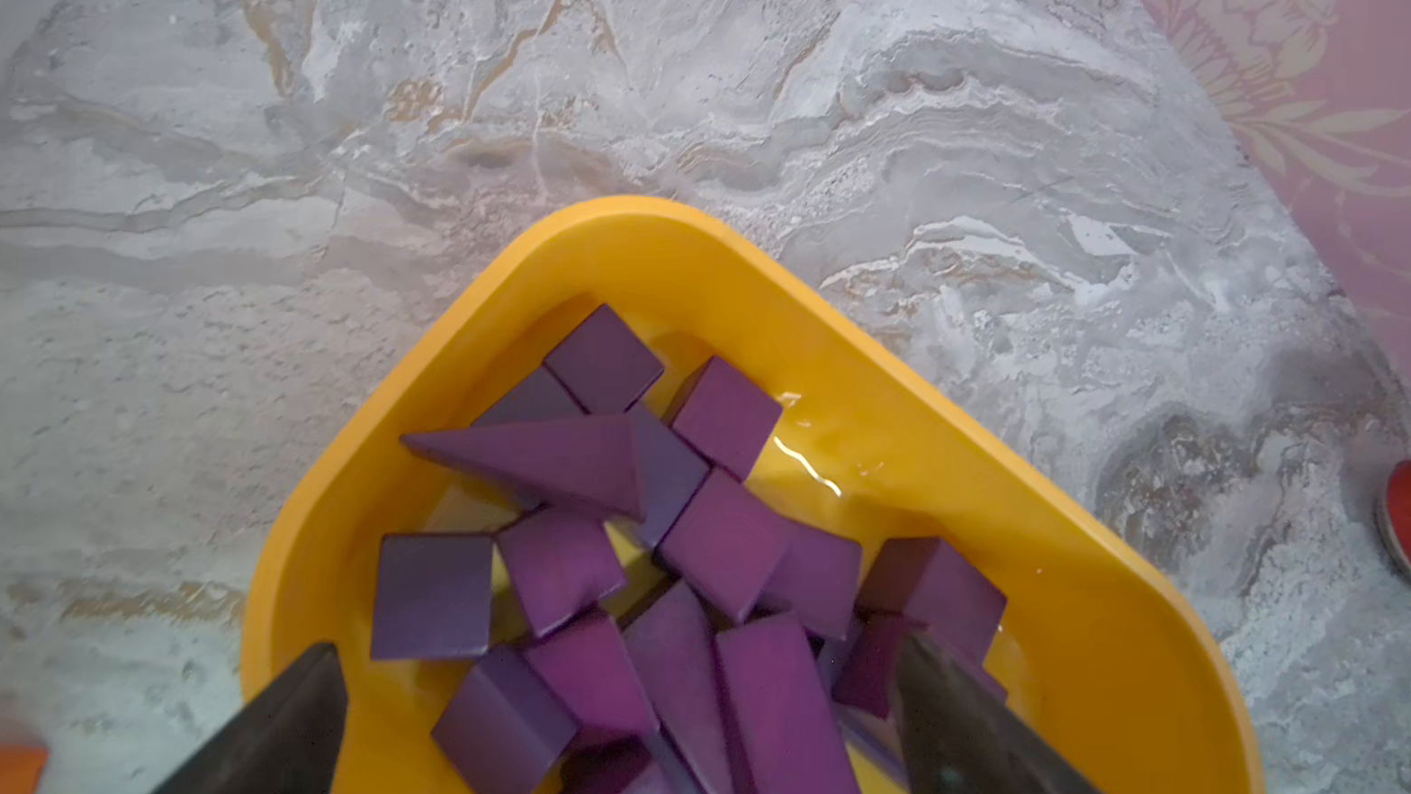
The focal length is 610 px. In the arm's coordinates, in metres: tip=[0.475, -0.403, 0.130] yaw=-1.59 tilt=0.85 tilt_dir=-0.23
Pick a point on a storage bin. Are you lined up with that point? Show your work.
Storage bin: at (624, 223)
Spot straight below the gripper: (556, 622)
Offset right in the picture: about 0.012 m
Offset up in the picture: about 0.100 m
Picture right, in the arm's axes = (cos(yaw), sin(yaw)) = (cos(-1.59), sin(-1.59)) = (-0.019, -1.000)
Picture up, in the arm's axes = (-sin(yaw), cos(yaw)) = (1.000, -0.019)
Move = offset right * picture right + offset up * picture up = 0.012 * (-0.019, -1.000) + 0.100 * (1.000, -0.019) = (0.100, -0.014) m
New position = tip + move = (0.475, -0.403) + (0.100, -0.014) = (0.575, -0.417) m
Distance to move = sqrt(0.100^2 + (-0.014)^2) = 0.101 m
Lined up (within 0.02 m)? 0.101 >= 0.02, so no
